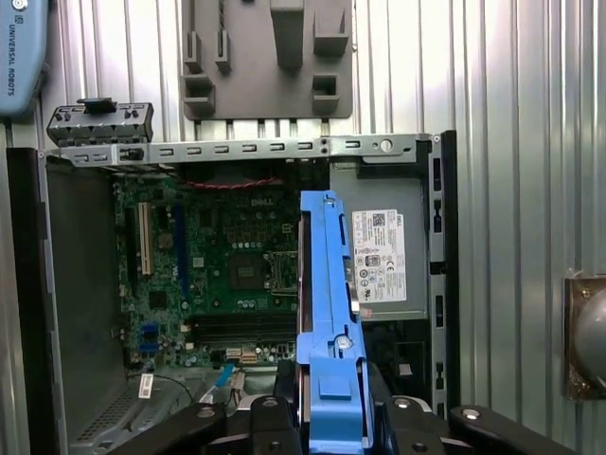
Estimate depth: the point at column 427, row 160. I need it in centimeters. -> Roughly 30.1 centimeters.
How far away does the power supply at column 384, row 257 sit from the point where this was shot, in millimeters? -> Roughly 314 millimeters.
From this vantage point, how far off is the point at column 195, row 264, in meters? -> Roughly 0.450 meters.
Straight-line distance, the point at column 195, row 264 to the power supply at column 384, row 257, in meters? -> Roughly 0.241 meters.
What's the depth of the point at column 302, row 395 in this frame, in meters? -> Roughly 0.118 meters.
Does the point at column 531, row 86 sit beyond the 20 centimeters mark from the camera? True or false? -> True.
